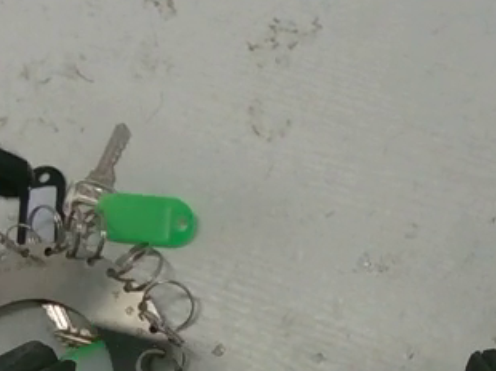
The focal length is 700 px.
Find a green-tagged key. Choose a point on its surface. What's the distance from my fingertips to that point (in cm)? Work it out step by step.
Where the fingertips would meet: pixel (264, 354), depth ≈ 14.9 cm
Green-tagged key: pixel (154, 221), depth ≈ 32.0 cm
Ahead = object depth − fingertip depth = 32.0 − 14.9 = 17.1 cm
Right of the fingertips ≈ -5.4 cm
Down from the fingertips ≈ -4.0 cm
Straight-line distance = √(ahead² + right² + down²) = √(17.1² + (-5.4)² + (-4.0)²) = 18.4 cm
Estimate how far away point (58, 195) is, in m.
0.336
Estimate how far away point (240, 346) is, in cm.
30.0
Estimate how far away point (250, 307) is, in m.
0.304
